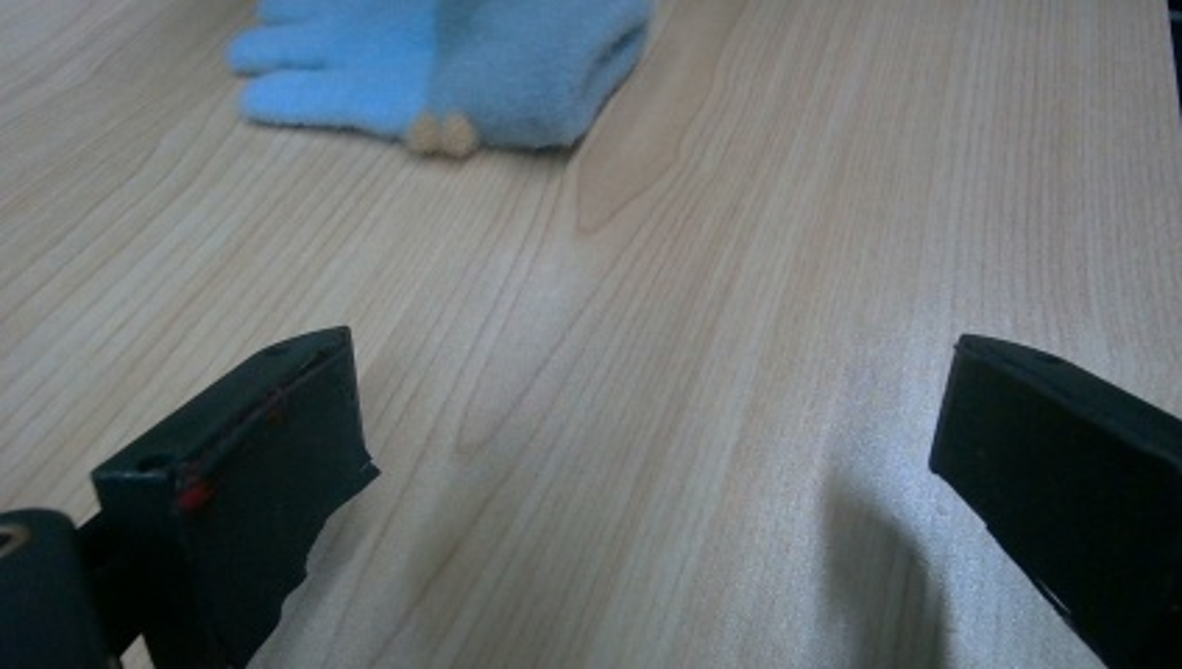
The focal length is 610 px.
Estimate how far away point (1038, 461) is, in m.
0.071
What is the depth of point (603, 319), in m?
0.130
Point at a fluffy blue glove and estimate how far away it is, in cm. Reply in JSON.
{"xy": [450, 76], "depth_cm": 15.7}
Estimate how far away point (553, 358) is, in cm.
12.6
